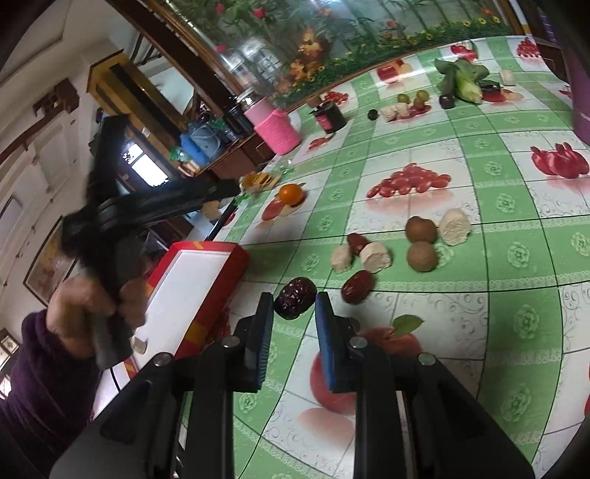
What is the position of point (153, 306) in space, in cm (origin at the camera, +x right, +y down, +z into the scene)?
(-27.8, 12.7, 38.3)

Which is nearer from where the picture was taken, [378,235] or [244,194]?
[378,235]

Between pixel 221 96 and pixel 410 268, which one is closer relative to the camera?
pixel 410 268

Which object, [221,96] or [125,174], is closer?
[221,96]

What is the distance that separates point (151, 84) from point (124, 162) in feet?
5.99

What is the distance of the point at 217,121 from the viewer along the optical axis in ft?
4.82

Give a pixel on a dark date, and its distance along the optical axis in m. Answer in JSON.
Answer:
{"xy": [295, 298], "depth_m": 0.117}

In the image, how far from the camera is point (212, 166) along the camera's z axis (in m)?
1.63

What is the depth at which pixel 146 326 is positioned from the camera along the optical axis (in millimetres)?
347

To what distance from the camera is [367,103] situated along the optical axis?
1.453 feet

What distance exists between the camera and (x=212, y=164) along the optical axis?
63.11 inches

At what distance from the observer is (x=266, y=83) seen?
1201 mm

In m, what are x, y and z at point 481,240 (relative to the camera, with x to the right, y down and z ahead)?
(0.141, -0.002, 0.125)

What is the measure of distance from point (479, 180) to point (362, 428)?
0.718ft

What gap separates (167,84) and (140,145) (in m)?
2.77

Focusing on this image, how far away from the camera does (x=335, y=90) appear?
19.30 inches

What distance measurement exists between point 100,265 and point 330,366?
17.5cm

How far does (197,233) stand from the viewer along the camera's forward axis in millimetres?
3304
